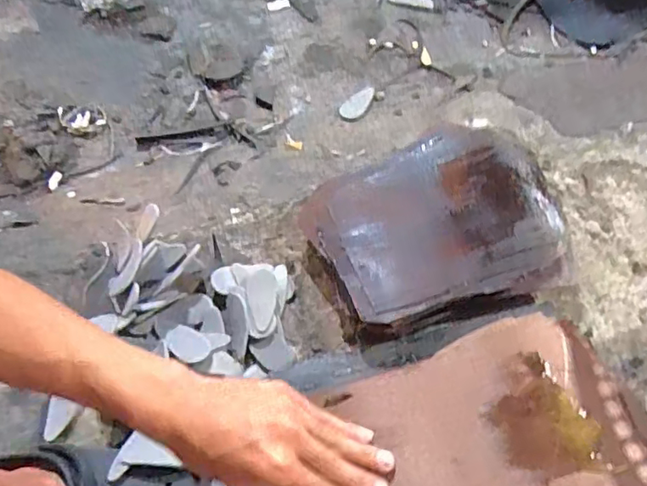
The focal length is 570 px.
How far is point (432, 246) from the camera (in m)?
0.628
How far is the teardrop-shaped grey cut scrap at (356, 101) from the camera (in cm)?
83.9
